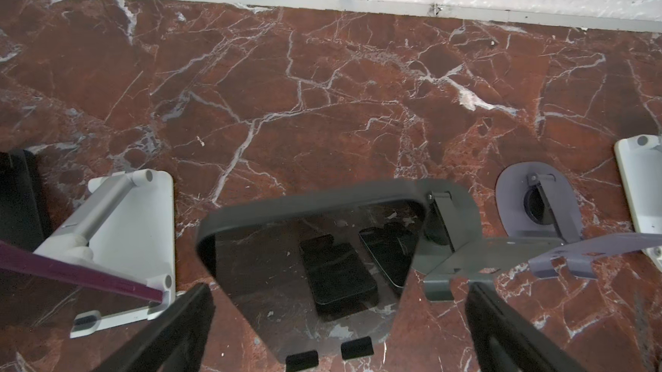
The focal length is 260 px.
Query: Pushed sideways the short way to the frame's border, which border does the purple phone at (65, 272) hit, right or left?
Result: left
Query: Pulling the white stand at (133, 226) toward the side edge of the photo it's closest to: right or left?
Result: left
